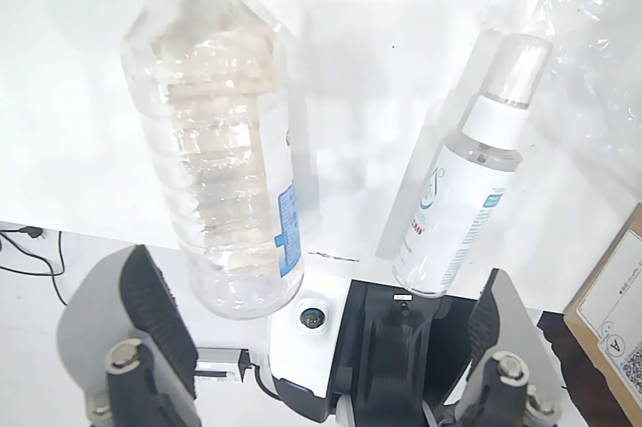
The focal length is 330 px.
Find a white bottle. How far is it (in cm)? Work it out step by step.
Pixel: (468, 177)
Edges: (409, 290), (542, 39)
Size in the image = sqrt((542 - 409)**2 + (290 - 39)**2) = 284 px
Actual size ~ 14.3 cm
Depth = focal length * actual size / size in the image = 330 * 14.3 / 284 = 16.6 cm
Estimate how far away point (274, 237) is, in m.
0.161
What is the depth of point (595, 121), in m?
0.176
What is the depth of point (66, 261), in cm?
102.1
